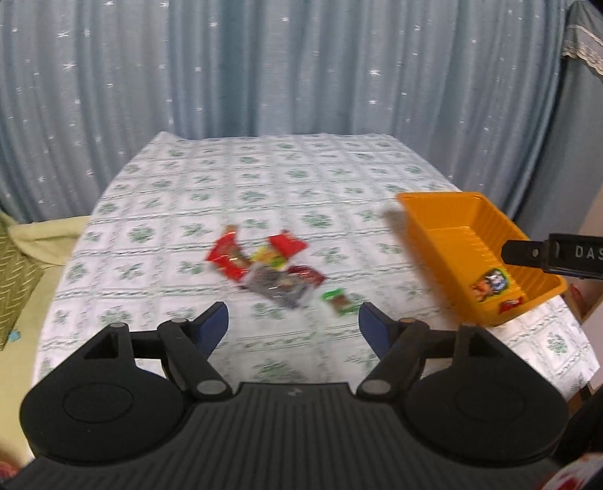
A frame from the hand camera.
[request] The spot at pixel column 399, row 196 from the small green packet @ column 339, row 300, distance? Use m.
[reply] The distance is about 0.212 meters.
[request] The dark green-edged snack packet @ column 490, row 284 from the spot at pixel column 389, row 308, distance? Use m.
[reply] The distance is about 0.173 meters.
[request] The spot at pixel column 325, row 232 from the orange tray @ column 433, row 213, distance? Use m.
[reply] The distance is about 0.206 meters.
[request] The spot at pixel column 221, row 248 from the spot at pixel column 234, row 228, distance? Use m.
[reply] The distance is about 0.095 meters.
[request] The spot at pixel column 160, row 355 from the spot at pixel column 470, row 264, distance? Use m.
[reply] The distance is about 0.480 meters.
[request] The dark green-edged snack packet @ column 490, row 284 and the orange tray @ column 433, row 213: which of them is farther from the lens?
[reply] The orange tray is deeper.
